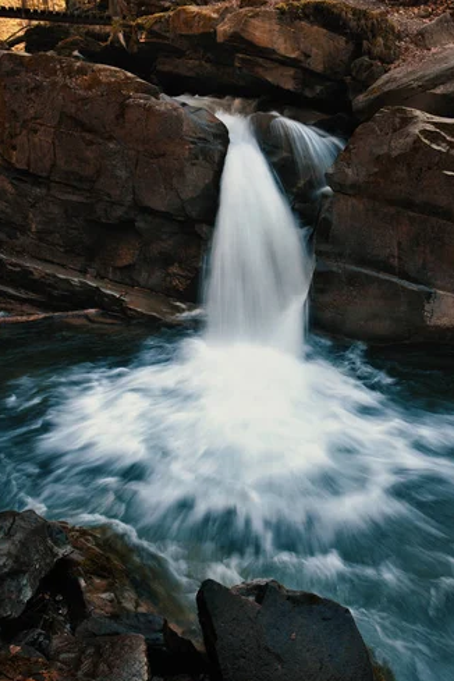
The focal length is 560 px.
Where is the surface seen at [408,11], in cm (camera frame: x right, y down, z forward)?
(448, -811, 1366)

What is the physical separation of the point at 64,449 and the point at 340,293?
5094mm

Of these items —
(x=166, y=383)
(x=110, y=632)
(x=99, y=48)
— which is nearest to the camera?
(x=110, y=632)

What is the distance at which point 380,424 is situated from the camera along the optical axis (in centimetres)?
767

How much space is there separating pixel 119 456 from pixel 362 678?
406cm

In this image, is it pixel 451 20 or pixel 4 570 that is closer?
pixel 4 570

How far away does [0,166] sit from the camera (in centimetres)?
1079

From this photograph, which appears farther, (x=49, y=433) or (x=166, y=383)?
(x=166, y=383)

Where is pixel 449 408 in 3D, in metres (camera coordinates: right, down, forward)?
(3.16, 0.97, 8.00)

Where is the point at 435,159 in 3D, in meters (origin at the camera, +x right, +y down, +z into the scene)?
(3.15, -2.74, 8.41)

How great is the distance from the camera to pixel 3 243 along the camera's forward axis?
1105 centimetres

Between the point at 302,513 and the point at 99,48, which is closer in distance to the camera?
the point at 302,513

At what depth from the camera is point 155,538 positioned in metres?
5.36

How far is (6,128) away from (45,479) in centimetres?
718

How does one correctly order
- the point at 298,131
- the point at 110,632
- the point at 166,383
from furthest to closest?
1. the point at 298,131
2. the point at 166,383
3. the point at 110,632

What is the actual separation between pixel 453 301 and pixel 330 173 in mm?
2854

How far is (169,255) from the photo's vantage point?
1061 centimetres

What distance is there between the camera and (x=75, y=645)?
3.35 meters

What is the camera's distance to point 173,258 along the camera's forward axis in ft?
34.8

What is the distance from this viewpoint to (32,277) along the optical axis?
10861 millimetres

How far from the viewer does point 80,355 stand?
31.7 ft

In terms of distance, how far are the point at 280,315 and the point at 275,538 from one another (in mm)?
5497

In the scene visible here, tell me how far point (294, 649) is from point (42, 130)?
965 centimetres
